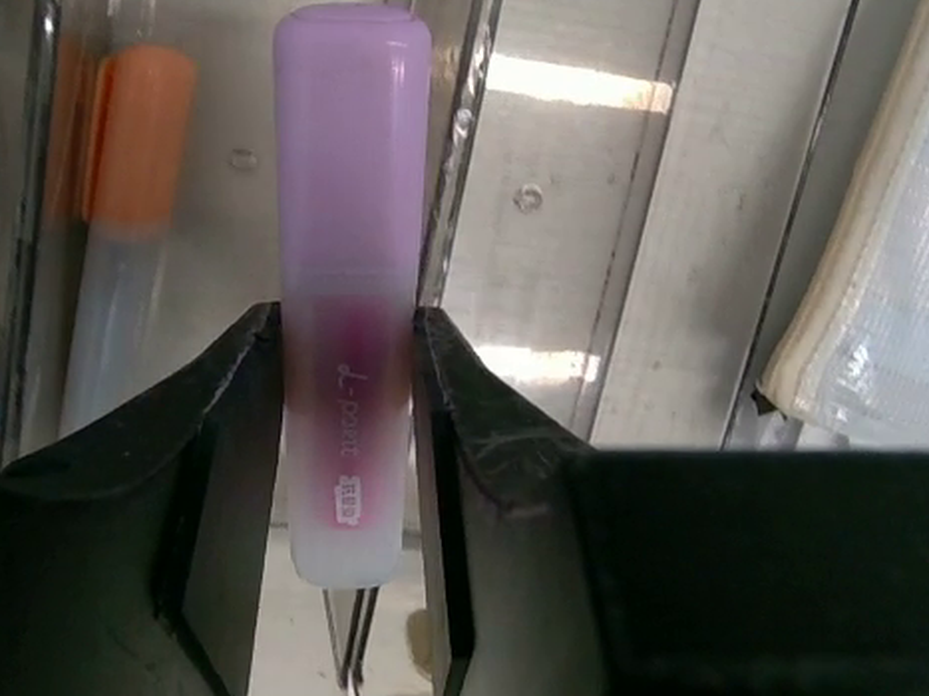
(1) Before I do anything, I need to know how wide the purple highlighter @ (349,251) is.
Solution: Close to 2.2 cm.
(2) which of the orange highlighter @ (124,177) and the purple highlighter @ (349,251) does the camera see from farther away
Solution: The orange highlighter is deeper.
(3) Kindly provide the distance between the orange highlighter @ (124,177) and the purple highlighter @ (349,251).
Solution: approx 8.4 cm
